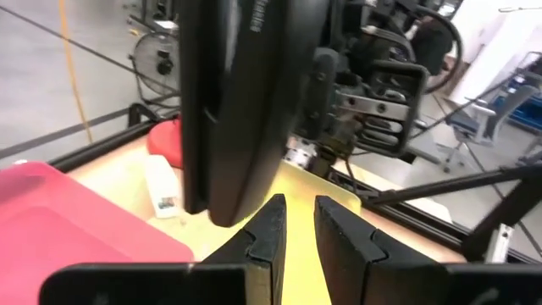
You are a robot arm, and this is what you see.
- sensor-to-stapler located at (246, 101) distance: 11.7 cm
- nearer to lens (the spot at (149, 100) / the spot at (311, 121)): the spot at (311, 121)
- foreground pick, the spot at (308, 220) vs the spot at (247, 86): the spot at (247, 86)
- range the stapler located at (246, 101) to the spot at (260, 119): 1.0 cm
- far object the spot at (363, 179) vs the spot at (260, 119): the spot at (363, 179)
